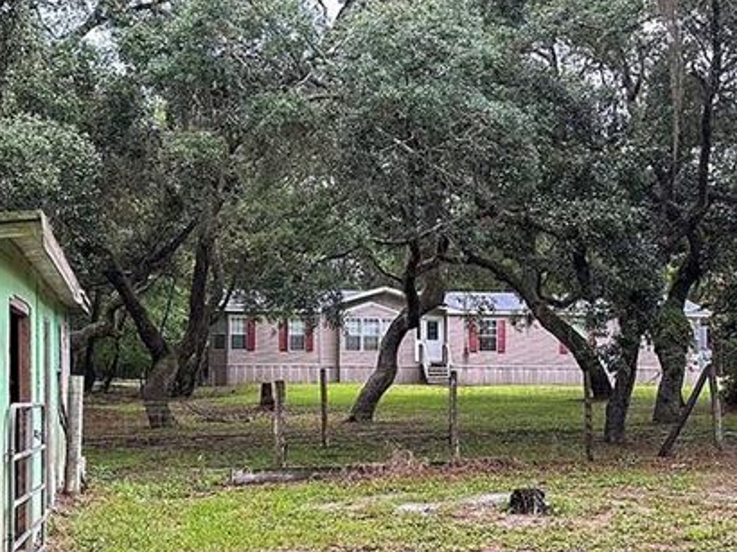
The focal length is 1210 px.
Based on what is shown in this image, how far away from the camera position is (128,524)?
931 cm

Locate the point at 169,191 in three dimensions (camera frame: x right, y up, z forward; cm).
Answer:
(-278, 118, 1677)

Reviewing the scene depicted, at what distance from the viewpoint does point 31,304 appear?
8094 mm

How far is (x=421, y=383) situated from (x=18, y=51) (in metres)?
30.7

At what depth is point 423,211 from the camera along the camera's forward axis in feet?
46.7

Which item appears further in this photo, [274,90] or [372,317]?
[372,317]

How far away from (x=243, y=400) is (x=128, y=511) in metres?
19.1

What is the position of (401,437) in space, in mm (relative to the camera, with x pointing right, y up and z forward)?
(475, -2372, 17700)

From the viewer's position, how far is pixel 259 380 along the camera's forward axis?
3740 cm

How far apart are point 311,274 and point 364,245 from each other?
485 centimetres

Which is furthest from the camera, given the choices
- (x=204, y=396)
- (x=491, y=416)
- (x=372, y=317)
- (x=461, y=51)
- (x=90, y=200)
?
(x=372, y=317)

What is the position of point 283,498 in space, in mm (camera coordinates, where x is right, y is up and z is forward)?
(-777, -2016, 10860)

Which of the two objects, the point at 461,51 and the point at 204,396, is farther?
the point at 204,396

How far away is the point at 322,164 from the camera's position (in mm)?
14236

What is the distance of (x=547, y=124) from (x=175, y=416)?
451 inches

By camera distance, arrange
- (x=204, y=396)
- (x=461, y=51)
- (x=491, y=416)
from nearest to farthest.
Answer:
1. (x=461, y=51)
2. (x=491, y=416)
3. (x=204, y=396)

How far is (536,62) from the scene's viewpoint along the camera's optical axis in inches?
562

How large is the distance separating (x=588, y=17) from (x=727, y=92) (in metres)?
3.53

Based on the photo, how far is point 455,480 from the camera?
12.3 metres

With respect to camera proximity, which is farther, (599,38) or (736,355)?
(736,355)

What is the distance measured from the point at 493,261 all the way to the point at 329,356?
21391 mm

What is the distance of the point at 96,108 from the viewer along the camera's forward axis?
1534cm

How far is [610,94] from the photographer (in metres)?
14.5
